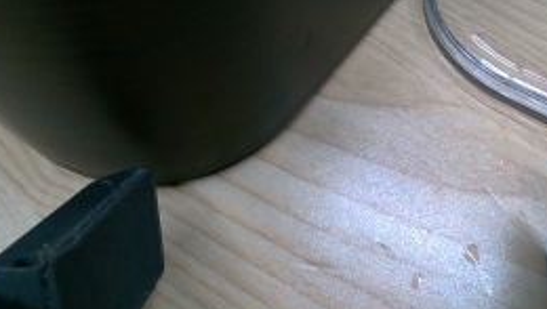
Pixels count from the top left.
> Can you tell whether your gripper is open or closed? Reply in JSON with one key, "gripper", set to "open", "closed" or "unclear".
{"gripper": "unclear"}
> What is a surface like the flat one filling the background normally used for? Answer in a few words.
Setting things on
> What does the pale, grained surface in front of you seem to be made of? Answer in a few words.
Wood or wood-look laminate
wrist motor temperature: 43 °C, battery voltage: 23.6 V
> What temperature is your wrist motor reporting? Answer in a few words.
43 °C
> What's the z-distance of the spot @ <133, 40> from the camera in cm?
7
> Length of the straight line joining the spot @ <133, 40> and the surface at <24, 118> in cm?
4
